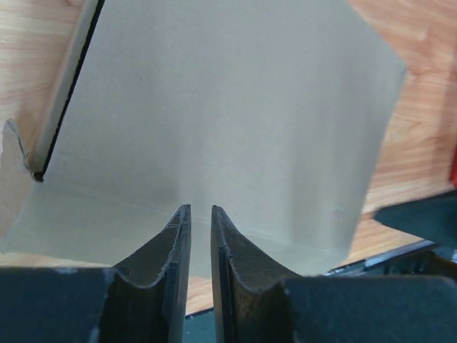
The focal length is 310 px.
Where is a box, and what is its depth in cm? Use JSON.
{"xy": [223, 105], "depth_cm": 19.9}
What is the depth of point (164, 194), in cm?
19.3
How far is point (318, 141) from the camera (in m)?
0.243
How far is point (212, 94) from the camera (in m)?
0.194
